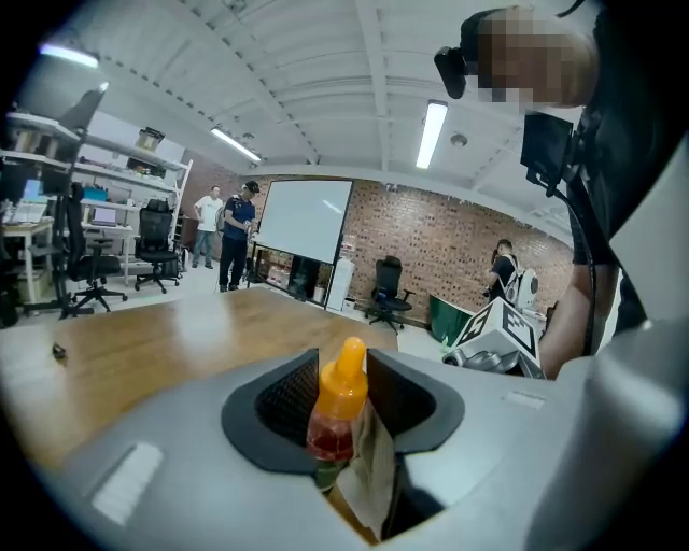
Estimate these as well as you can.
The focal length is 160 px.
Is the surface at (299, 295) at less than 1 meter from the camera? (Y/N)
N.
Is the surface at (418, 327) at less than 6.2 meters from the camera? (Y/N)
Y.
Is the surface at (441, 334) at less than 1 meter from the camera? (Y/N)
N.
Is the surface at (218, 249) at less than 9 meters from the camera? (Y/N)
Y.
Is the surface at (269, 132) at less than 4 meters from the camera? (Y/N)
Y.
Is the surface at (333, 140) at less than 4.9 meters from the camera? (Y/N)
Y.
